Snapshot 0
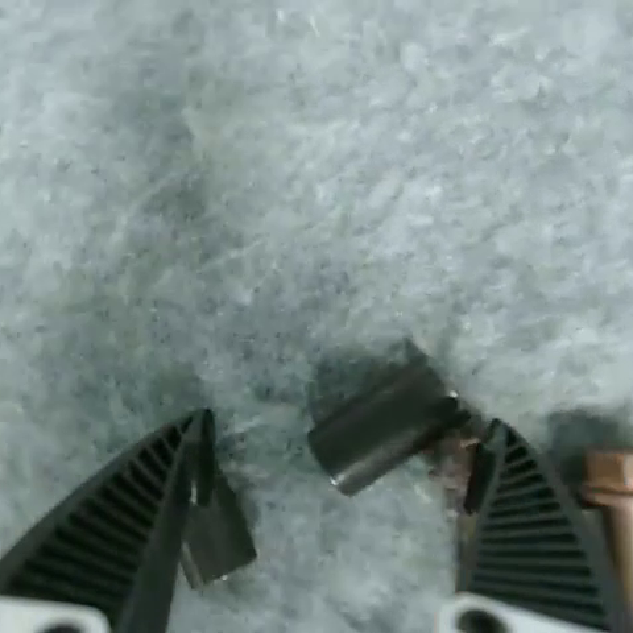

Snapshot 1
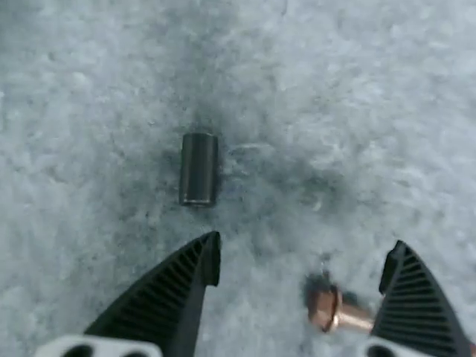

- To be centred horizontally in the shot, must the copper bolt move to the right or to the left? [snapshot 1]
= left
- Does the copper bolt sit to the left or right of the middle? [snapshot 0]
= right
